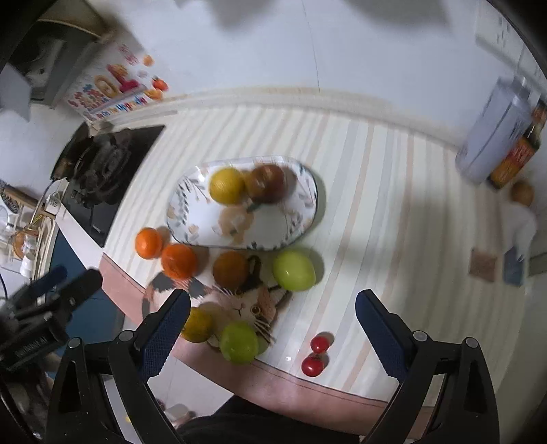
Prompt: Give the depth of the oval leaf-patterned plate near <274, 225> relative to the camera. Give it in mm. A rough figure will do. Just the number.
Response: 330

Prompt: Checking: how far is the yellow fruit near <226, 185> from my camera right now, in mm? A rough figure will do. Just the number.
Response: 314

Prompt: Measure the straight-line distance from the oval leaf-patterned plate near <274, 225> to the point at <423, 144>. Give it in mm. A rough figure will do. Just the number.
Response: 339

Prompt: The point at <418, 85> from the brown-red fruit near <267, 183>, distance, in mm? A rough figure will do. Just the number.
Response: 325

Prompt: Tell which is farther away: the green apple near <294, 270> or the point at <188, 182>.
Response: point at <188, 182>

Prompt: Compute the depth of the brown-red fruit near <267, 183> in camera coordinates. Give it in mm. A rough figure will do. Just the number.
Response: 299

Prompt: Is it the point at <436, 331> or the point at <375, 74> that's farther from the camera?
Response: point at <375, 74>

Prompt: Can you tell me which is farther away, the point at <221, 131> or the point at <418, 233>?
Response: point at <221, 131>

